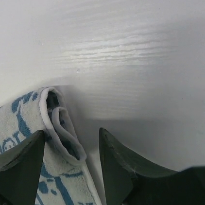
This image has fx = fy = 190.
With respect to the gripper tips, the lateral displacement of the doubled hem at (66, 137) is 0.004 meters to the left.
